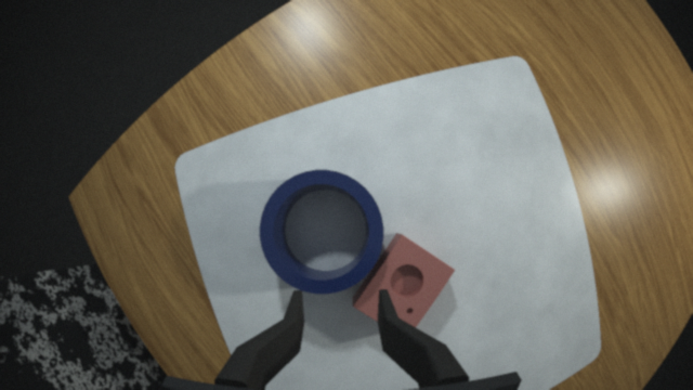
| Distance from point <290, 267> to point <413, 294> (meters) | 0.107 metres |
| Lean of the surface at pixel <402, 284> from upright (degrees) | 90° |
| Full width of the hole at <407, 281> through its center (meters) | 0.029 metres |
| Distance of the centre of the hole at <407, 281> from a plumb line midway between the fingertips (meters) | 0.054 metres |
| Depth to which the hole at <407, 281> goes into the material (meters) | 0.009 metres |
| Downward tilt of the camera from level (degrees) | 85° |
